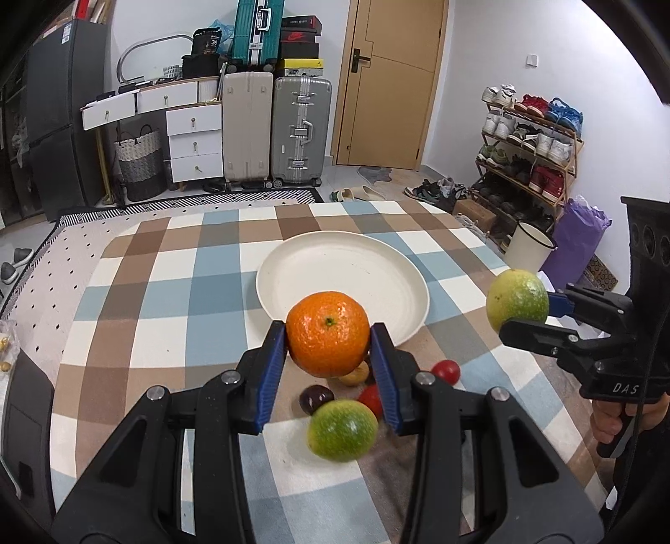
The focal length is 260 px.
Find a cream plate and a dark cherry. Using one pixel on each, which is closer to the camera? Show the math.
Cream plate: at (356, 265), depth ≈ 40.1 cm
Dark cherry: at (315, 395), depth ≈ 21.6 cm
Comparison: 21.6 < 40.1
Closer to the camera: dark cherry
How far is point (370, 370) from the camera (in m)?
0.259
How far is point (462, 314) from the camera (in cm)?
34.3
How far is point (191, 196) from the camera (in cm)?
163.7
